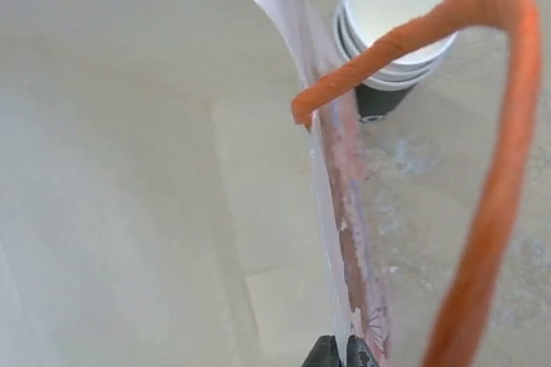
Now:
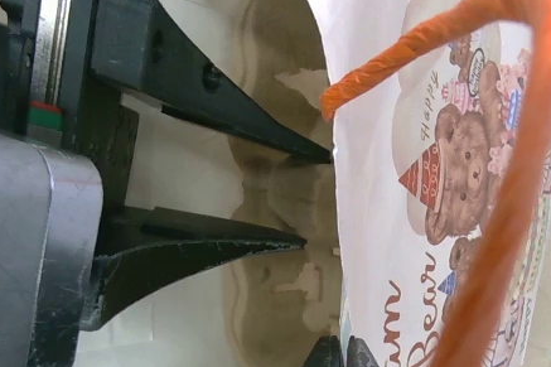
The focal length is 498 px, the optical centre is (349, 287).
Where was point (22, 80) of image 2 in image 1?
out of view
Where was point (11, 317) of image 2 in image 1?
out of view
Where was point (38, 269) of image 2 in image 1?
out of view
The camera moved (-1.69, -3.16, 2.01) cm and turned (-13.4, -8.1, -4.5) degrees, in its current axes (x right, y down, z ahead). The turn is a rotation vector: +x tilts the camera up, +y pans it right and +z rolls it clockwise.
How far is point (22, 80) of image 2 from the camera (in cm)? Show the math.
Match in image 1: out of view, so can't triangulate
Estimated depth ≈ 11.6 cm
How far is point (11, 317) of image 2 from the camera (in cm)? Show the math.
Match in image 1: out of view, so can't triangulate
Estimated depth ≈ 7.7 cm
